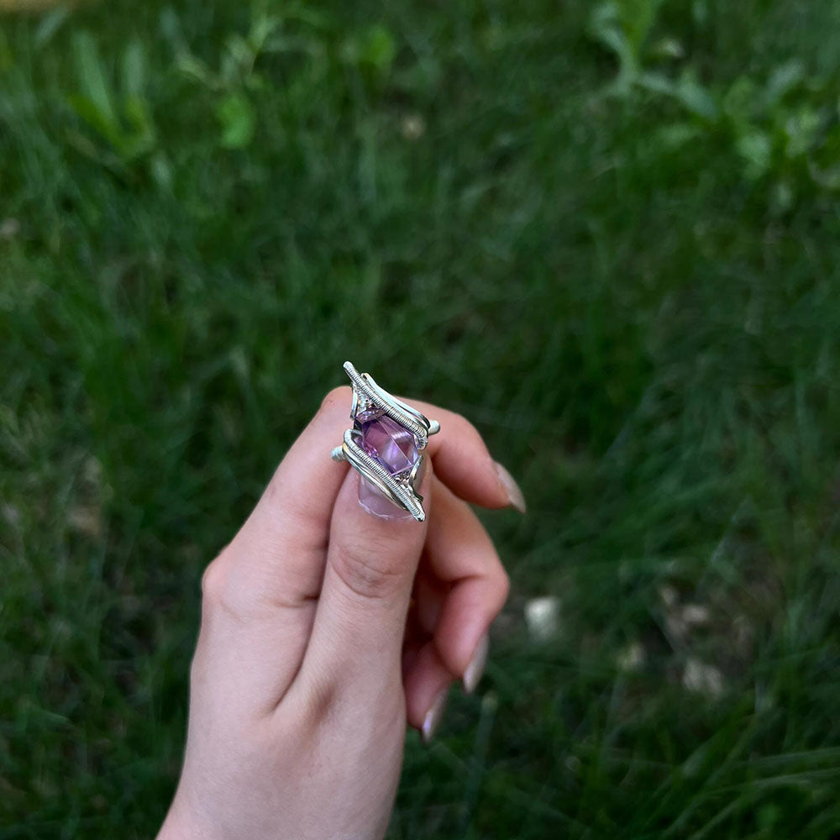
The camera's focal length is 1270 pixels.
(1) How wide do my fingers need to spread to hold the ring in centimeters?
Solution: The width of the ring is 1.9cm.
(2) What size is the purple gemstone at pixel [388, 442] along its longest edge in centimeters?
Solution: Lengthwise, the purple gemstone at pixel [388, 442] comes in at around 1.3cm.
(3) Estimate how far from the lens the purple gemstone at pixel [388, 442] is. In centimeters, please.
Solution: Relative to the camera, the purple gemstone at pixel [388, 442] sits at a depth of 22.3cm.
